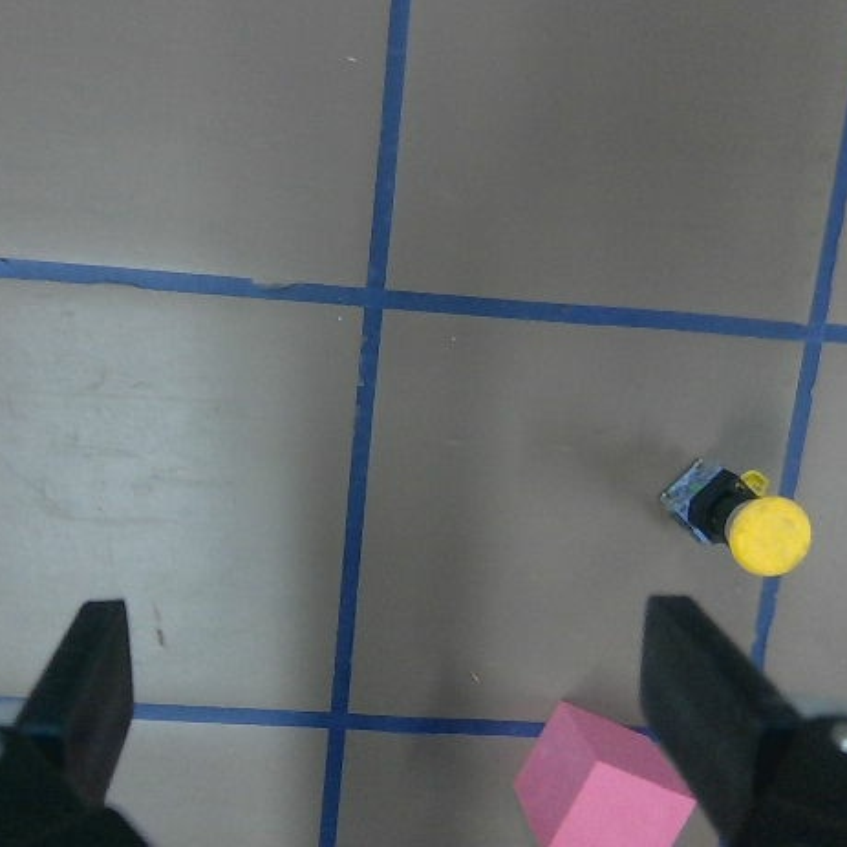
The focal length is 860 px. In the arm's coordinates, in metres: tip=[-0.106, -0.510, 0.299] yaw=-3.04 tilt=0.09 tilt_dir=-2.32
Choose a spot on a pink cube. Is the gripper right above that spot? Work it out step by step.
Pink cube: at (595, 783)
Where the gripper would land: (321, 395)
Gap right in the image ≈ 0.133 m
Gap up in the image ≈ -0.192 m
Image right, in the arm's axes = (cos(yaw), sin(yaw)) = (cos(-3.04), sin(-3.04)) = (-0.995, -0.101)
Image up, in the arm's axes = (-sin(yaw), cos(yaw)) = (0.101, -0.995)
Move = gap right × image right + gap up × image up = 0.133 × (-0.995, -0.101) + (-0.192) × (0.101, -0.995) = (-0.152, 0.178) m
Target = tip + move = (-0.106, -0.510) + (-0.152, 0.178) = (-0.258, -0.332) m
Distance to move = √((-0.152)² + 0.178²) = 0.234 m
Lined up (within 0.02 m)? 0.234 ≥ 0.02, so no
